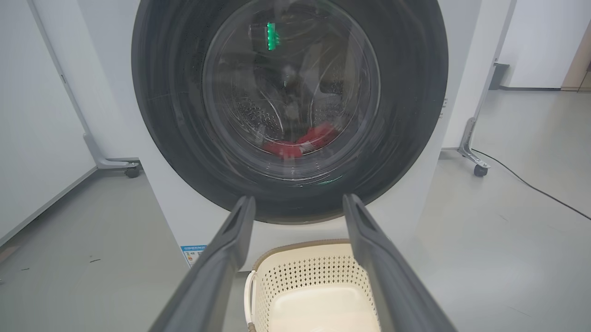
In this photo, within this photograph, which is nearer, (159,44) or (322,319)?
(159,44)

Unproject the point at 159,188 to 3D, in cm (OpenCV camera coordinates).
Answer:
(-27.1, 2.5, 44.2)

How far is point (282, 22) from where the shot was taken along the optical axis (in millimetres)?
344

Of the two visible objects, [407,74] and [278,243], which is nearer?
[407,74]

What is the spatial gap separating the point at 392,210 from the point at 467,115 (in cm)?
84.3

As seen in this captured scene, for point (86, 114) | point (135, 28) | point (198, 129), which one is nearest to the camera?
point (135, 28)

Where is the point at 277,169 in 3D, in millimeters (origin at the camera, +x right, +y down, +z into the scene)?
(-36, -12, 446)

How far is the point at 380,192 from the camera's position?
418mm

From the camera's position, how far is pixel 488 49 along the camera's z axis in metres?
0.86

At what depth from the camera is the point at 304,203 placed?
1.457 feet

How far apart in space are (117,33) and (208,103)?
0.15m

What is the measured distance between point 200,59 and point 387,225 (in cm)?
50.6

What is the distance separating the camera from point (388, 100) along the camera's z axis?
36.7 centimetres

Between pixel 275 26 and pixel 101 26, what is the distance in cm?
24.7

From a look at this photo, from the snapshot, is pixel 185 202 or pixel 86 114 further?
pixel 86 114

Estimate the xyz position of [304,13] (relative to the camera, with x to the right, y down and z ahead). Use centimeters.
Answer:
(1.2, -24.6, 33.5)

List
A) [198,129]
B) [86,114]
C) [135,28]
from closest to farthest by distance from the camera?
[135,28] < [198,129] < [86,114]

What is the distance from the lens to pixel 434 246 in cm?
72.3

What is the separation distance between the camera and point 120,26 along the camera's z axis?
30.4 cm

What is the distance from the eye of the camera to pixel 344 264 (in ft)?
1.62

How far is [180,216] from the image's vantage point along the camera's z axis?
48.4 cm

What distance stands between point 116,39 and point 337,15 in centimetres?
32.5

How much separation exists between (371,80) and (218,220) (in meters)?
0.41
